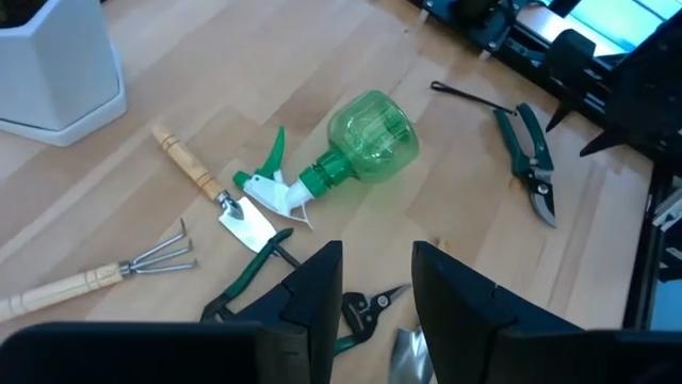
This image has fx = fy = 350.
(1) Tell me the horizontal and vertical moves to align the end effector with the fork. [millimetres]
Solution: left by 217 / down by 107
(2) For alignment with the small wooden-handled trowel, is a left correction of the hand required?
Solution: Yep.
(3) How much left-right adjustment before the fingers are lined up with the trowel blade? [millimetres]
Solution: right by 48
(4) Along the direction of approach, how far does the green sprayer lie ahead of the tips? [millimetres] Leave out the unit.
Solution: 231
(5) Which direction, up or down in its own view, must the hand go to point right at the trowel blade?
Solution: down
(6) How far forward until the jaws are level with the fork? [millimetres] Leave out the unit.
Solution: 147
